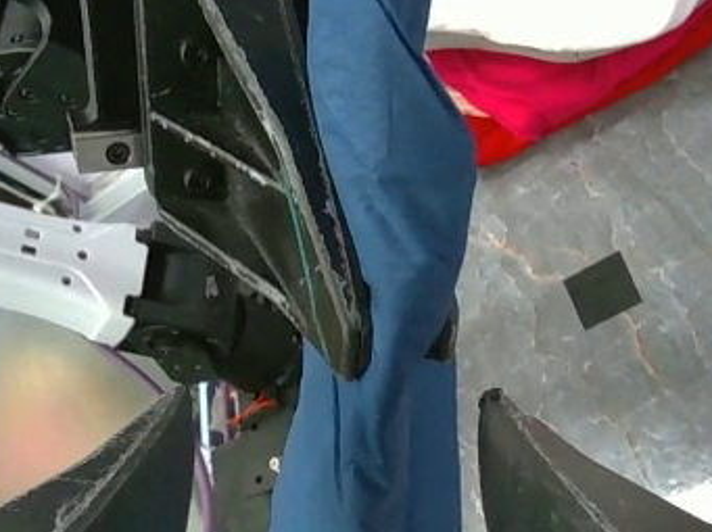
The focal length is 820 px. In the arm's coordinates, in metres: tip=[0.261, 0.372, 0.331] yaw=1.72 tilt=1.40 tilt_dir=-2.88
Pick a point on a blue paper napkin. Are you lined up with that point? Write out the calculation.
Blue paper napkin: at (366, 505)
Where the gripper would land, going straight down: (344, 418)
Error right in the image: about -0.004 m
Error up in the image: about -0.013 m
Image right, in the arm's axes = (cos(yaw), sin(yaw)) = (cos(1.72), sin(1.72)) = (-0.149, 0.989)
Image up, in the arm's axes = (-sin(yaw), cos(yaw)) = (-0.989, -0.149)
Move = error right * image right + error up * image up = -0.004 * (-0.149, 0.989) + (-0.013) * (-0.989, -0.149) = (0.013, -0.002) m
Target = tip + move = (0.261, 0.372) + (0.013, -0.002) = (0.274, 0.370) m
Distance to move = sqrt(0.013^2 + (-0.002)^2) = 0.013 m
Lined up (within 0.02 m)? 0.013 < 0.02, so yes
